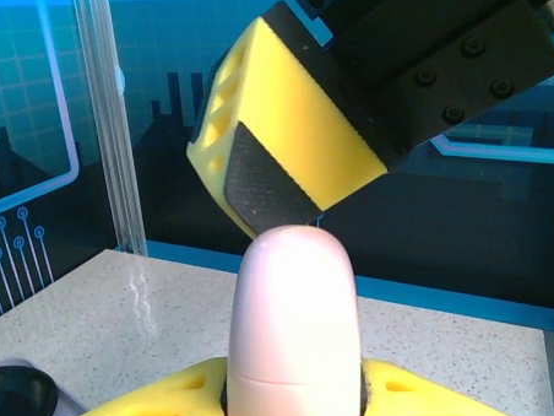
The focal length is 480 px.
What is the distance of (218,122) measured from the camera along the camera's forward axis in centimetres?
11.7

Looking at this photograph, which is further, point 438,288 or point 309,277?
point 438,288

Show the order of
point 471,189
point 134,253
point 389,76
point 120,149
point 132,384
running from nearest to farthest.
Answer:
point 389,76 → point 132,384 → point 471,189 → point 120,149 → point 134,253

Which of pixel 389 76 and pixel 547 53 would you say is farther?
pixel 389 76

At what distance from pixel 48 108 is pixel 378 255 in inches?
21.34

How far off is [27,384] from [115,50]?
50.9cm

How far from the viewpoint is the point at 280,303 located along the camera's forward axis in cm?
6.6

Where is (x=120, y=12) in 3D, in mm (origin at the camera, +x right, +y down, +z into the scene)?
(-242, -302, 746)

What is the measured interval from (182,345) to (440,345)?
1.049 feet

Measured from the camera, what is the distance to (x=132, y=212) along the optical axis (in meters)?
0.868

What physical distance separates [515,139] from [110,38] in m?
0.615

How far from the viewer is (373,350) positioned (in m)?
0.571

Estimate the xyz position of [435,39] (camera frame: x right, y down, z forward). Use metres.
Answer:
(0.045, -0.048, 0.135)

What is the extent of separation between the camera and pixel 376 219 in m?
0.704

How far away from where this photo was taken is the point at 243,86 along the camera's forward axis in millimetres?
112

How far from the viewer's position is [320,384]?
62 millimetres

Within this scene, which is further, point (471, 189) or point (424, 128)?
point (471, 189)

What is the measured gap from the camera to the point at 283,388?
6.2 centimetres

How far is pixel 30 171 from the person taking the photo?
0.701 meters

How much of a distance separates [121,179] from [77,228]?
0.112 m

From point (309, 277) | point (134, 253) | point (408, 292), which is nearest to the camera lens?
point (309, 277)

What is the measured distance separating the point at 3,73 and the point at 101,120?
0.176 m

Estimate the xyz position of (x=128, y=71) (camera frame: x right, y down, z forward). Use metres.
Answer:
(-0.242, -0.221, 0.782)
